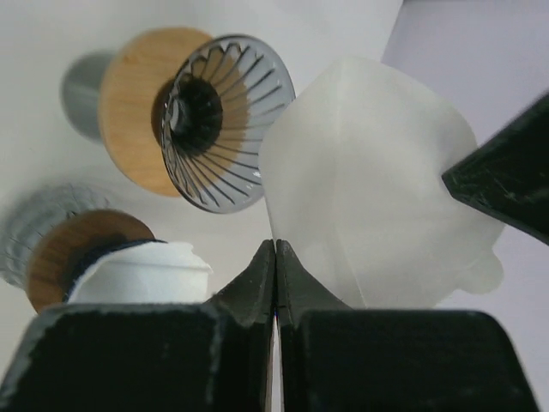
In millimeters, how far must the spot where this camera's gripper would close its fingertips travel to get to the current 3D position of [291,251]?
25

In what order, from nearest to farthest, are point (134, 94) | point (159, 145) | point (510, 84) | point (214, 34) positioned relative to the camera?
point (134, 94) → point (159, 145) → point (214, 34) → point (510, 84)

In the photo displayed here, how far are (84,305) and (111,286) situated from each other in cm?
26.6

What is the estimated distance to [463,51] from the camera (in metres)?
0.637

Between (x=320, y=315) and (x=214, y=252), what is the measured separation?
0.488 metres

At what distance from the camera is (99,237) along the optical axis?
10.21 inches

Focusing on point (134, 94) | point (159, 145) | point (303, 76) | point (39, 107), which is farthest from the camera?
point (303, 76)

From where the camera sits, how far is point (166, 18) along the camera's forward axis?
1.131 feet

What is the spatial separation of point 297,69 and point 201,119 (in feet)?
1.014

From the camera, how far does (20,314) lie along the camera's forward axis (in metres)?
0.330

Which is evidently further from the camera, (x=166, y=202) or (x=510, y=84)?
(x=510, y=84)

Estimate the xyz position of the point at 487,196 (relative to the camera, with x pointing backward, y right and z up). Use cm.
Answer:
(-12.6, 7.9, 0.5)

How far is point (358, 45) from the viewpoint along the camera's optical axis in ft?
2.026

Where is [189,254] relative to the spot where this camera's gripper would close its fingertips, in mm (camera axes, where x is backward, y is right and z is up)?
(-87, -62, -16)

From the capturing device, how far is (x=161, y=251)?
0.235 metres

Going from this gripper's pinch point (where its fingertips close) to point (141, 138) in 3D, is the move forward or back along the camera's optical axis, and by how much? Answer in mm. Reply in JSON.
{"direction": "forward", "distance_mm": 71}

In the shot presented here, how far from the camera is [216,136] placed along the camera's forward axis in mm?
264

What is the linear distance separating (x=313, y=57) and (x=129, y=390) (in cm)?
57.3

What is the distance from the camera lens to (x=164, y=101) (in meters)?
0.224

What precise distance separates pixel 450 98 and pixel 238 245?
1.599 ft

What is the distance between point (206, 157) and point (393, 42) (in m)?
0.643

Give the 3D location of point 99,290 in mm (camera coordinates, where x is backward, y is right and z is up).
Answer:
(-265, -142, -65)

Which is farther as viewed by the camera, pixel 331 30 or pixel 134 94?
pixel 331 30

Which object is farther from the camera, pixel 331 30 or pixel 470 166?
pixel 331 30

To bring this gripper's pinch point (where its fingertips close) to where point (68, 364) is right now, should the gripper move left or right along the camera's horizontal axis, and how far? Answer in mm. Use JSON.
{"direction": "left", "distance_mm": 19}

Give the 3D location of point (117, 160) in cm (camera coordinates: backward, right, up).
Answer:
(-21.4, -10.4, 3.1)

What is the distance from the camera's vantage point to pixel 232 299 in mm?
82
